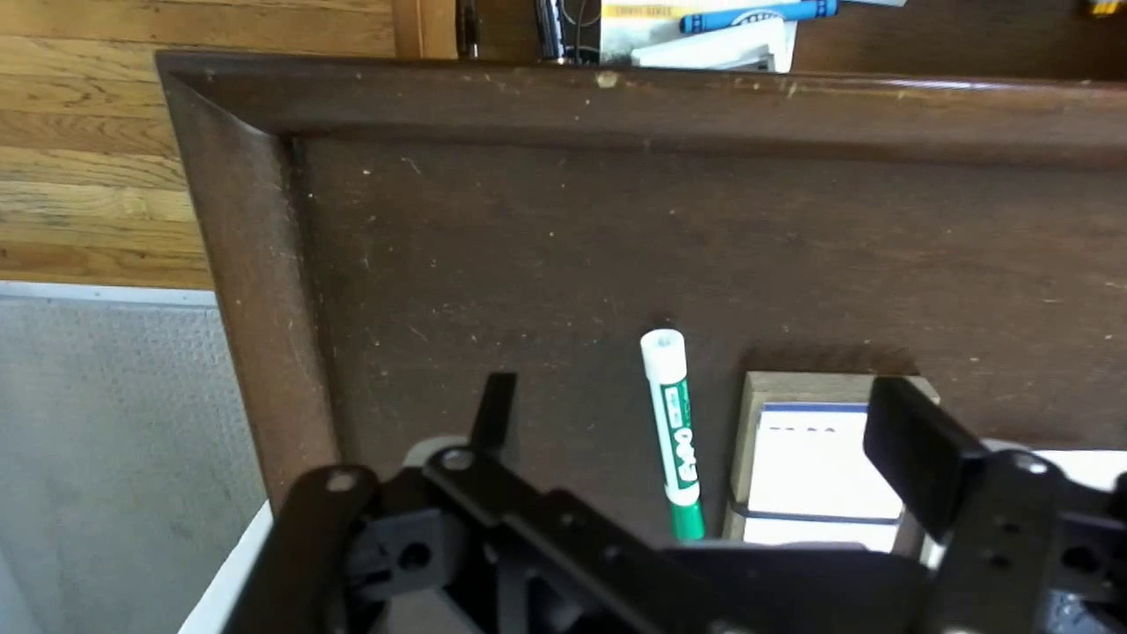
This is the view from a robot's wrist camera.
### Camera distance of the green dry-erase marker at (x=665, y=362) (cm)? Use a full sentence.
The depth of the green dry-erase marker at (x=665, y=362) is 28.5 centimeters.

